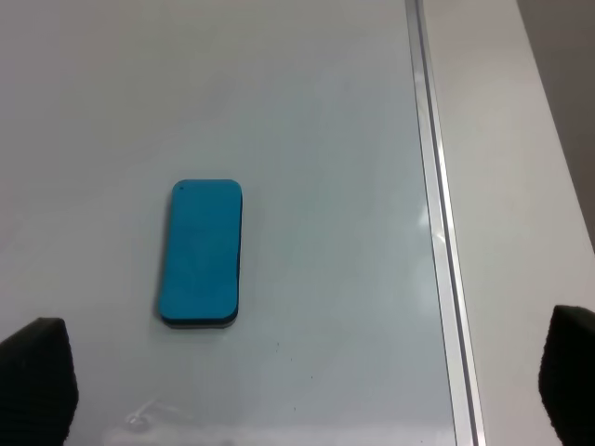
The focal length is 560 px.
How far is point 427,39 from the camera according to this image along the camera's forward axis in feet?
1.85

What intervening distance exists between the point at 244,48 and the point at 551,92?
0.30 m

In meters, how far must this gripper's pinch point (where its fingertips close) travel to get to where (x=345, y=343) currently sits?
0.26

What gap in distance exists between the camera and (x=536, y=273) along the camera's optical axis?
0.41 meters

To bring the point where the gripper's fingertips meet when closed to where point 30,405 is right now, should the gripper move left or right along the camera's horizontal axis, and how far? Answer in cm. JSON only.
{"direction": "left", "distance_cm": 5.1}

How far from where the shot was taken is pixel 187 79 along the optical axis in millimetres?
517

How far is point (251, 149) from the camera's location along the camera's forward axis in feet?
1.55

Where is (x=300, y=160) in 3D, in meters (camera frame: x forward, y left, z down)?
(0.469, -0.004, -0.056)

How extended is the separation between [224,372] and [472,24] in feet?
1.48

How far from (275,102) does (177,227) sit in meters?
0.16

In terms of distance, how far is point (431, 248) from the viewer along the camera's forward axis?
1.389 ft

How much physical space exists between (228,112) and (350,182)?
5.09 inches

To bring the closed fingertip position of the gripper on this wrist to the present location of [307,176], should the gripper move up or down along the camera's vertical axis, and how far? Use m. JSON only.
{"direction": "up", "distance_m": 0.072}

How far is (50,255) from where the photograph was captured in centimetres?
40.7

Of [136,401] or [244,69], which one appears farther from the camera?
[244,69]

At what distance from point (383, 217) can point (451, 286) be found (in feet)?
0.24

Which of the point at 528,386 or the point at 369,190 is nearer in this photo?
the point at 528,386

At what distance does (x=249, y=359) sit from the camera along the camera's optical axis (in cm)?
36.6

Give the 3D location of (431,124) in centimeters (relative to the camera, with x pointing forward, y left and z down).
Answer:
(50.1, -12.2, -9.1)

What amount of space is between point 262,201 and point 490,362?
20.2 cm

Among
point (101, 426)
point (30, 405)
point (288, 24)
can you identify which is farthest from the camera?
point (288, 24)

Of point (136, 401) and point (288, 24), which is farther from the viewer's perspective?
point (288, 24)

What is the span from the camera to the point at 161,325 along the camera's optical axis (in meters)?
0.38

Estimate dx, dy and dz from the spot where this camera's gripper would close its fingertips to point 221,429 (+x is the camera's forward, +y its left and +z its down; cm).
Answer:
(22.0, 4.9, 9.2)

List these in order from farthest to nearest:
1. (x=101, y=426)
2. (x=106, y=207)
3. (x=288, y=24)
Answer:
(x=288, y=24), (x=106, y=207), (x=101, y=426)

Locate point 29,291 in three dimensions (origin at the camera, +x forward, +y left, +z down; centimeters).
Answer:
(38.9, 18.3, 4.5)

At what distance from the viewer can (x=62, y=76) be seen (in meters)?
0.51
